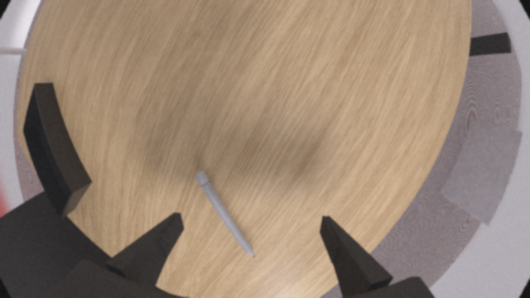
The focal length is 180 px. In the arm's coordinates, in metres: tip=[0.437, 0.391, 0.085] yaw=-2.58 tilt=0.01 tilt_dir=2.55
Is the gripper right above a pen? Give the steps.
Pen: at (223, 212)
Going straight down, the gripper lands at: (253, 190)
Error right in the picture: about -0.031 m
Error up in the picture: about -0.022 m
Picture right, in the arm's axes = (cos(yaw), sin(yaw)) = (cos(-2.58), sin(-2.58)) = (-0.846, -0.533)
Picture up, in the arm's axes = (-sin(yaw), cos(yaw)) = (0.533, -0.846)
Move = error right * picture right + error up * picture up = -0.031 * (-0.846, -0.533) + (-0.022) * (0.533, -0.846) = (0.014, 0.035) m
New position = tip + move = (0.437, 0.391) + (0.014, 0.035) = (0.451, 0.426) m
Length of the move = sqrt(0.014^2 + 0.035^2) = 0.038 m
Lined up (within 0.02 m)? 0.038 >= 0.02, so no
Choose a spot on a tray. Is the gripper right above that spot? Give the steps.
Tray: at (64, 151)
Going straight down, the gripper lands at: (253, 190)
Error right in the picture: about -0.275 m
Error up in the picture: about 0.043 m
Picture right, in the arm's axes = (cos(yaw), sin(yaw)) = (cos(-2.58), sin(-2.58)) = (-0.846, -0.533)
Picture up, in the arm's axes = (-sin(yaw), cos(yaw)) = (0.533, -0.846)
Move = error right * picture right + error up * picture up = -0.275 * (-0.846, -0.533) + 0.043 * (0.533, -0.846) = (0.256, 0.110) m
New position = tip + move = (0.437, 0.391) + (0.256, 0.110) = (0.693, 0.501) m
Length of the move = sqrt(0.256^2 + 0.110^2) = 0.279 m
Lined up (within 0.02 m)? 0.279 >= 0.02, so no
